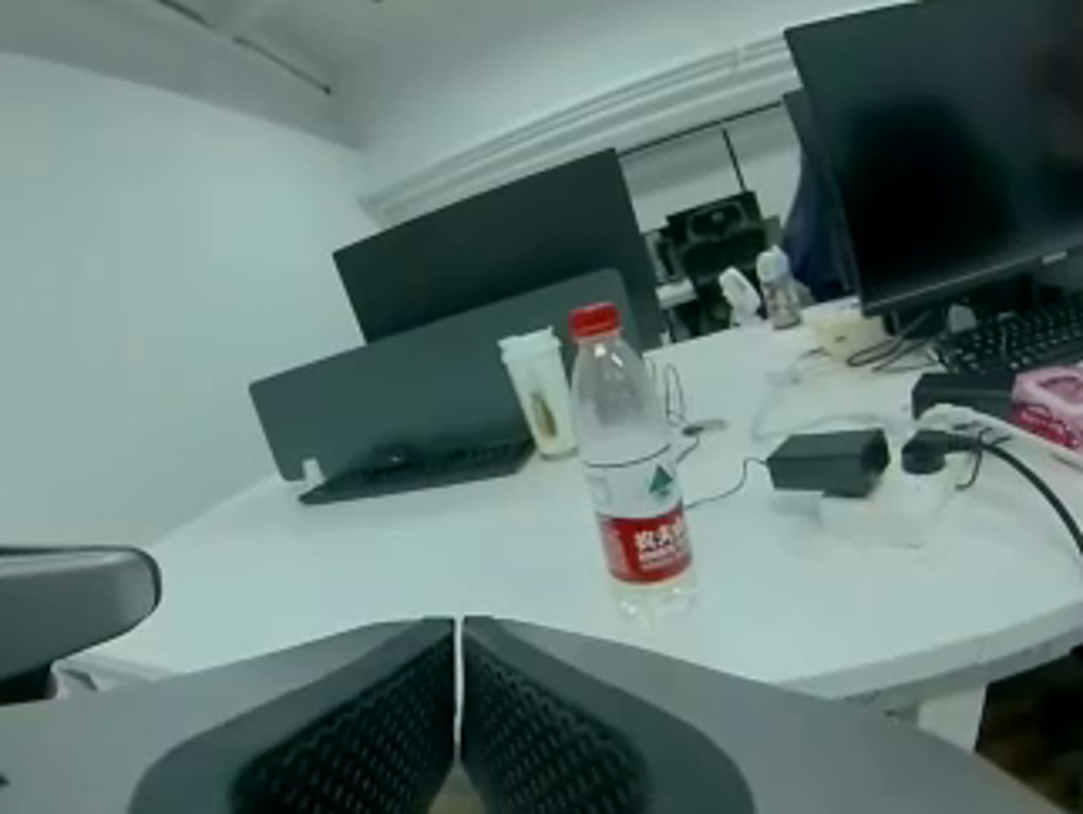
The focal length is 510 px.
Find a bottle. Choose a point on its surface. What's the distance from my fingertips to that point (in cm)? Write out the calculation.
Where the fingertips would meet: pixel (443, 601), depth: about 10.7 cm
Bottle: pixel (620, 415), depth: about 32.0 cm
Ahead = object depth - fingertip depth = 32.0 - 10.7 = 21.3 cm
Right of the fingertips: about 10.1 cm
Down from the fingertips: about -1.9 cm
Straight-line distance = sqrt(ahead^2 + right^2 + down^2) = sqrt(21.3^2 + 10.1^2 + (-1.9)^2) = 23.6 cm
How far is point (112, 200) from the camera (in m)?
1.694
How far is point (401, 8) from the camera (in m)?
3.113
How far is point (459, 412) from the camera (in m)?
0.901
